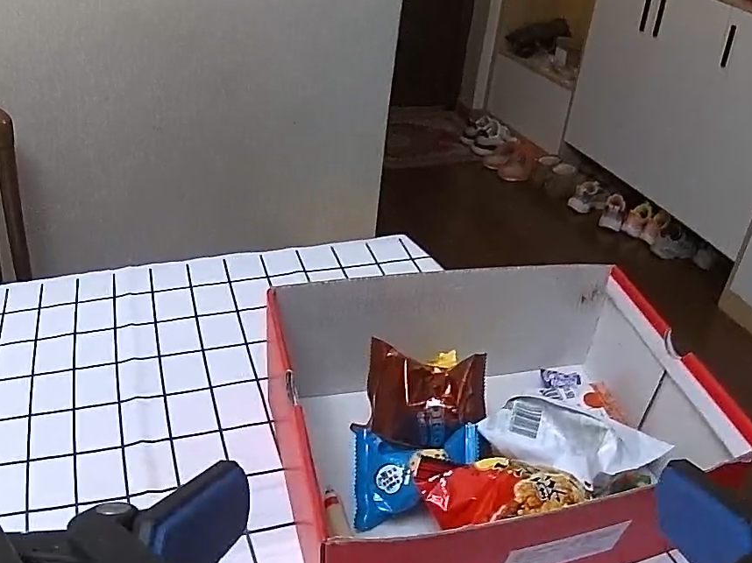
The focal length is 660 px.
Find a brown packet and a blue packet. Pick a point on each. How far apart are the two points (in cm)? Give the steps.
Brown packet: at (427, 397), depth ≈ 44.5 cm
Blue packet: at (387, 481), depth ≈ 41.2 cm
Gap in the image plane ≈ 5.6 cm
Depth gap = 44.5 - 41.2 = 3.3 cm
Distance = √(gap in the image plane² + depth gap²) = √(5.6² + 3.3²) = 6.5 cm
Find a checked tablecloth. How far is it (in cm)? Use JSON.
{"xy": [24, 393], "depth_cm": 44.8}
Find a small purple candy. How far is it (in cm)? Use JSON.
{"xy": [560, 380], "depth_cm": 56.6}
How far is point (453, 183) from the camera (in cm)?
264.0
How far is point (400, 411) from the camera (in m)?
0.443
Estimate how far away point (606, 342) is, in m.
0.548
